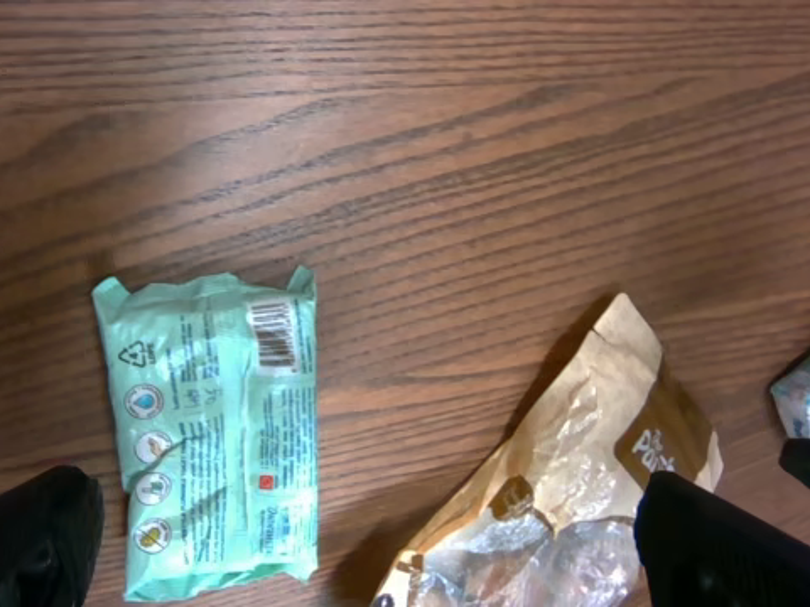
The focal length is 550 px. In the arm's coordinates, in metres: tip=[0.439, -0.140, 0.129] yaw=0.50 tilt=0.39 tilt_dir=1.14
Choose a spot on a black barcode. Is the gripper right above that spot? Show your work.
Black barcode: at (270, 312)
Going straight down, the gripper lands at: (255, 330)
Error right in the picture ≈ 0.006 m
Error up in the picture ≈ 0.005 m
Picture right, in the arm's axes = (cos(yaw), sin(yaw)) = (cos(0.50), sin(0.50)) = (0.878, 0.479)
Picture up, in the arm's axes = (-sin(yaw), cos(yaw)) = (-0.479, 0.878)
Move = error right * picture right + error up * picture up = 0.006 * (0.878, 0.479) + 0.005 * (-0.479, 0.878) = (0.003, 0.007) m
Goal = tip + move = (0.439, -0.140) + (0.003, 0.007) = (0.442, -0.133) m
Distance to move = sqrt(0.003^2 + 0.007^2) = 0.008 m
Lined up (within 0.02 m)? 0.008 < 0.02, so yes
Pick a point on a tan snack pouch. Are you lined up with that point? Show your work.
Tan snack pouch: at (615, 427)
Going straight down, the gripper lands at: (255, 330)
Error right in the picture ≈ 0.165 m
Error up in the picture ≈ -0.059 m
Picture right, in the arm's axes = (cos(yaw), sin(yaw)) = (cos(0.50), sin(0.50)) = (0.878, 0.479)
Picture up, in the arm's axes = (-sin(yaw), cos(yaw)) = (-0.479, 0.878)
Move = error right * picture right + error up * picture up = 0.165 * (0.878, 0.479) + (-0.059) * (-0.479, 0.878) = (0.173, 0.027) m
Goal = tip + move = (0.439, -0.140) + (0.173, 0.027) = (0.612, -0.113) m
Distance to move = sqrt(0.173^2 + 0.027^2) = 0.175 m
Lined up (within 0.02 m)? 0.175 >= 0.02, so no
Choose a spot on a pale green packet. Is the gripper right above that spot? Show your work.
Pale green packet: at (210, 343)
Going straight down, the gripper lands at: (255, 330)
Error right in the picture ≈ -0.017 m
Error up in the picture ≈ -0.003 m
Picture right, in the arm's axes = (cos(yaw), sin(yaw)) = (cos(0.50), sin(0.50)) = (0.878, 0.479)
Picture up, in the arm's axes = (-sin(yaw), cos(yaw)) = (-0.479, 0.878)
Move = error right * picture right + error up * picture up = -0.017 * (0.878, 0.479) + (-0.003) * (-0.479, 0.878) = (-0.013, -0.011) m
Goal = tip + move = (0.439, -0.140) + (-0.013, -0.011) = (0.426, -0.151) m
Distance to move = sqrt((-0.013)^2 + (-0.011)^2) = 0.017 m
Lined up (within 0.02 m)? 0.017 < 0.02, so yes
